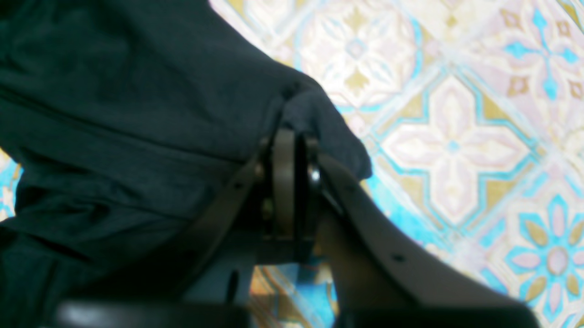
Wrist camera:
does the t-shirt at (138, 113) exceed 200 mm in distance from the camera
no
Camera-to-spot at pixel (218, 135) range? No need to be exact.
approximately 150 mm
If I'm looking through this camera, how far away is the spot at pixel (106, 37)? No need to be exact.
approximately 158 mm
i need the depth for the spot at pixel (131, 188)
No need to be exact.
approximately 148 mm
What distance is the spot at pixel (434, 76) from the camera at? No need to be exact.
approximately 160 mm
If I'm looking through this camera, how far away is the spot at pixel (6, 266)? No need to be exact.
approximately 143 mm
